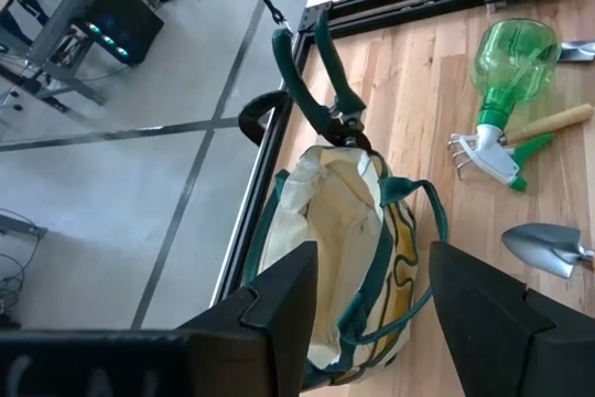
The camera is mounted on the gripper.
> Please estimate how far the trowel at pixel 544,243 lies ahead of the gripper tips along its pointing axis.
About 218 mm along the axis.
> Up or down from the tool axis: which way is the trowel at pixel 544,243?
Go down.
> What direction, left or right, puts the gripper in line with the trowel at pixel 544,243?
Easy: right.
